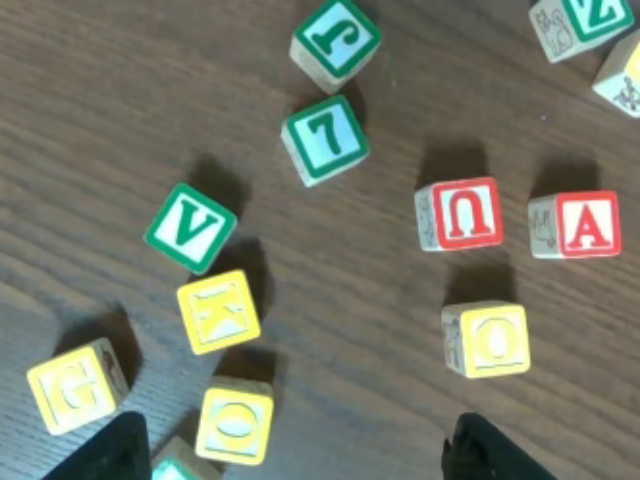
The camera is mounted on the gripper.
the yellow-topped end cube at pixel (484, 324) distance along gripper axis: 6.3 inches
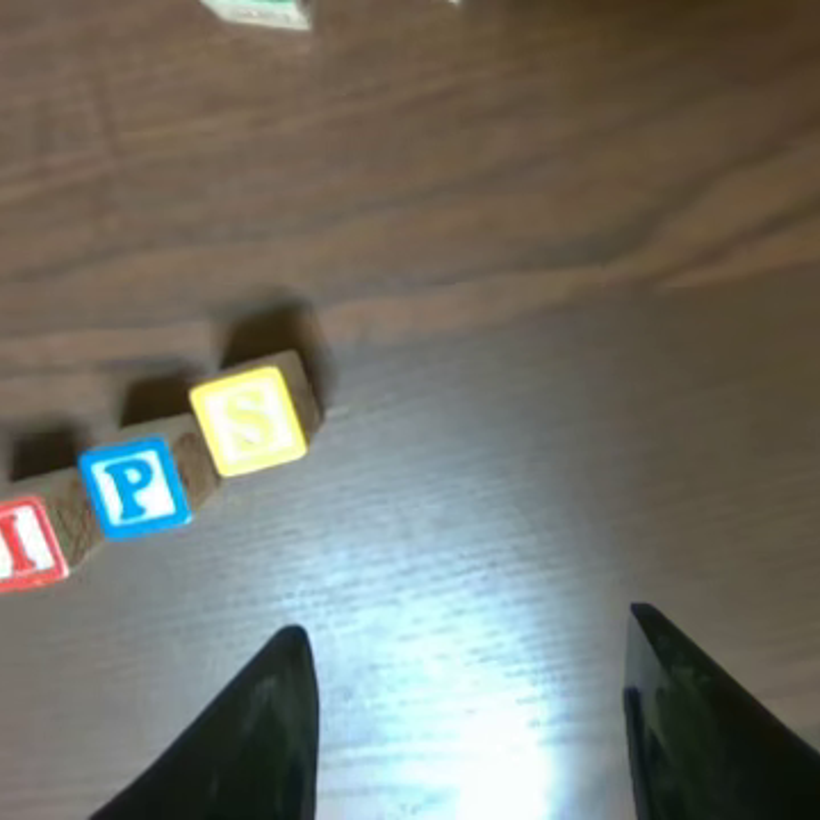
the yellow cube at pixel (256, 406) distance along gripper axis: 5.4 inches
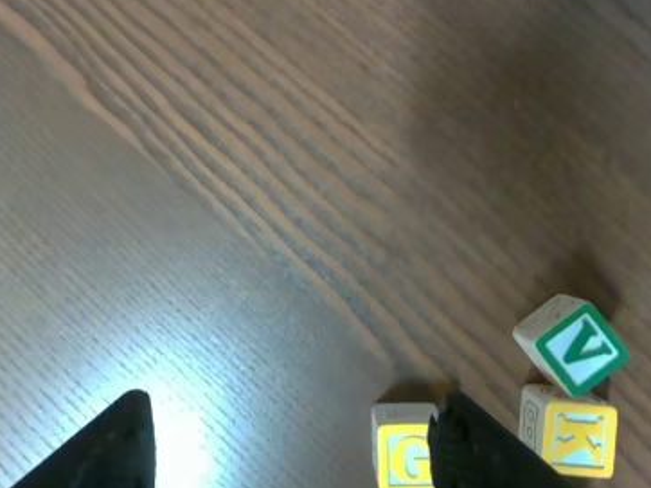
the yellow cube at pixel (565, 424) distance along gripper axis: 4.4 inches
